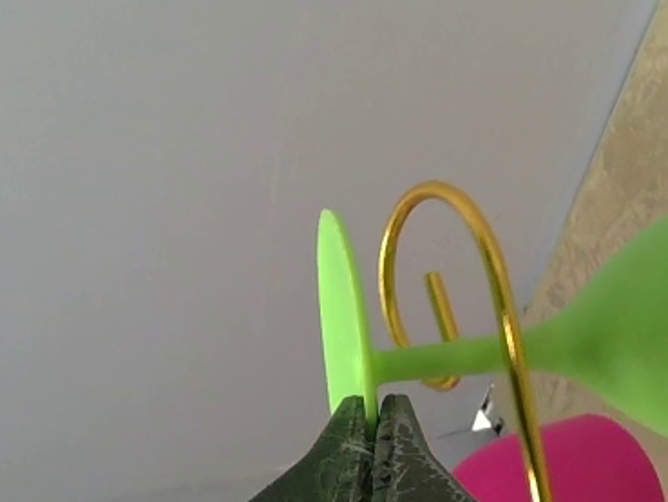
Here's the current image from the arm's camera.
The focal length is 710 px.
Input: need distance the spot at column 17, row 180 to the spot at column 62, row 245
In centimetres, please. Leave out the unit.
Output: 5
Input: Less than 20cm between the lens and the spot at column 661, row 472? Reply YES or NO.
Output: NO
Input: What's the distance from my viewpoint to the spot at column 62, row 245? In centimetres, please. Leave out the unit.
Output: 45
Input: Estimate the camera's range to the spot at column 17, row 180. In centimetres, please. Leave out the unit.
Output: 42
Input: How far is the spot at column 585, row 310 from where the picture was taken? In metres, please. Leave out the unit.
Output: 0.16
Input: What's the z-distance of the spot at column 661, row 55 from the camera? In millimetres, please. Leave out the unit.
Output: 454
